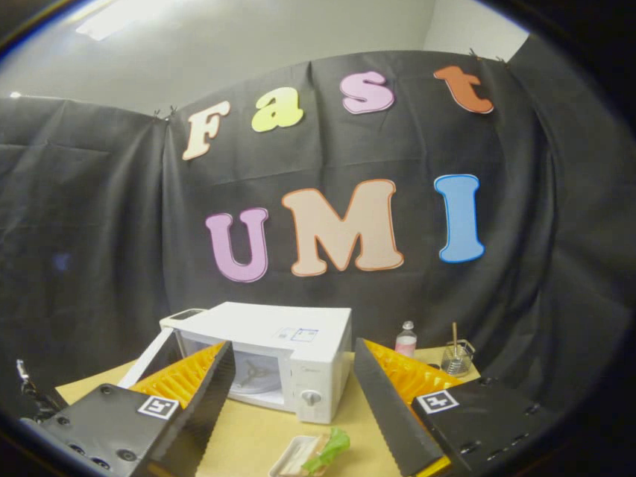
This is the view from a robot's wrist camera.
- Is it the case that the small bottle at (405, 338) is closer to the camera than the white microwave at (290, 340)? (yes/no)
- No
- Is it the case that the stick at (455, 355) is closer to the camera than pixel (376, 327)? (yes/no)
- Yes
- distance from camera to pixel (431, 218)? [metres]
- 0.670 metres
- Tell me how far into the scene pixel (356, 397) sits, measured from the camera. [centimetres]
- 47.3 centimetres
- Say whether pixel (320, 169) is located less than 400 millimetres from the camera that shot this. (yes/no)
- No
